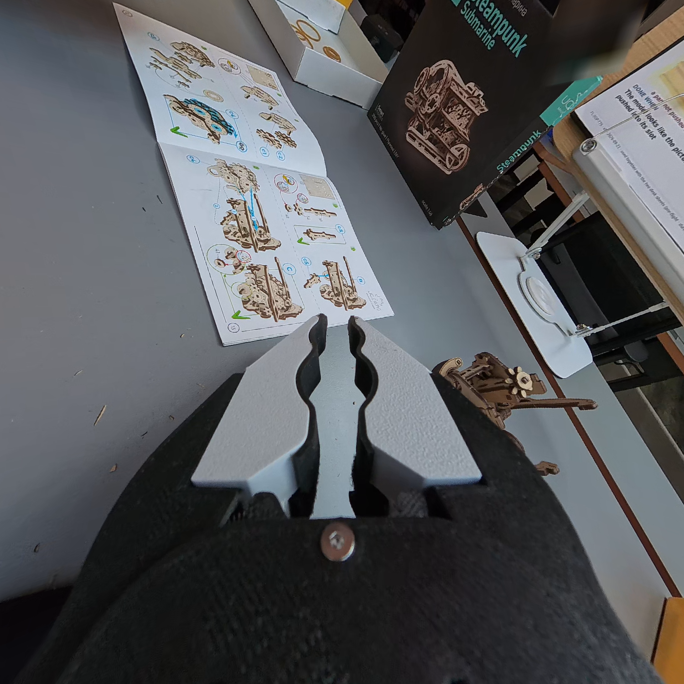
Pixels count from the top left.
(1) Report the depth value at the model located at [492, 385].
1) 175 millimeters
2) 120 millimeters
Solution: 1
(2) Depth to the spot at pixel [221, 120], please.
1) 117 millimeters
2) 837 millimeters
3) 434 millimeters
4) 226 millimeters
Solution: 4
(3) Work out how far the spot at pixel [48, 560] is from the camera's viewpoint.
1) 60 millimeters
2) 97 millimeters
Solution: 2
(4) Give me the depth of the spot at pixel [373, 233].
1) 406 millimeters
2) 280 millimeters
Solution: 2
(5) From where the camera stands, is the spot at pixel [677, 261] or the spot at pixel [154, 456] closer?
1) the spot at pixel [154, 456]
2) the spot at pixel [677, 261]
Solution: 1
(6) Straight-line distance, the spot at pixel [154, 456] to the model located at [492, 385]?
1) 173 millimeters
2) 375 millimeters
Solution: 1
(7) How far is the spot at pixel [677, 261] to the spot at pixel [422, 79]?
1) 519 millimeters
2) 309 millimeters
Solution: 2
